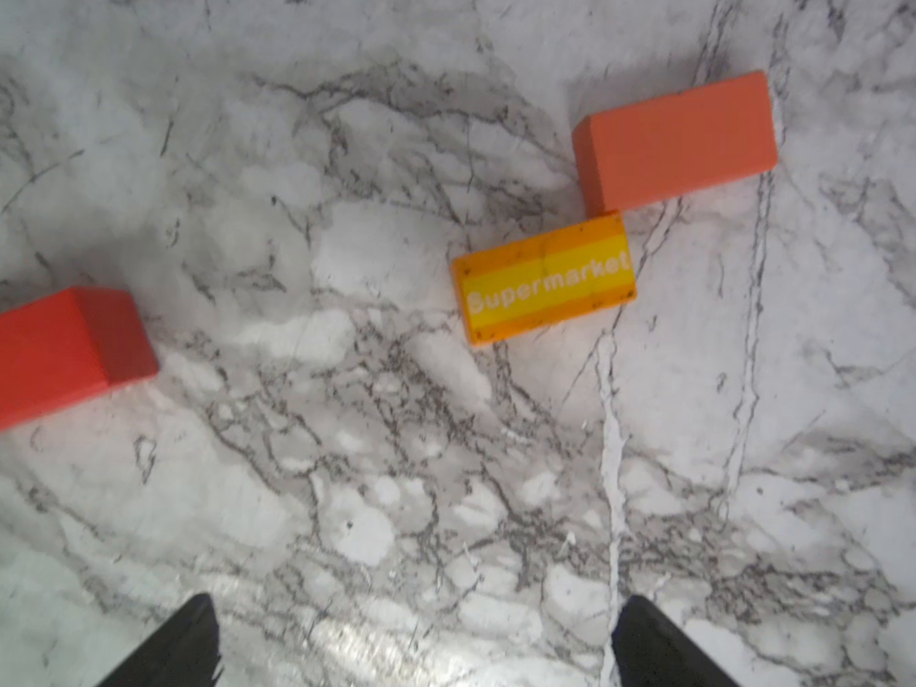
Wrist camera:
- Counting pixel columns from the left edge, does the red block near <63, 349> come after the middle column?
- no
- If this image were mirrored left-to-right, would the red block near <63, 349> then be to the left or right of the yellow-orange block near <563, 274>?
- right
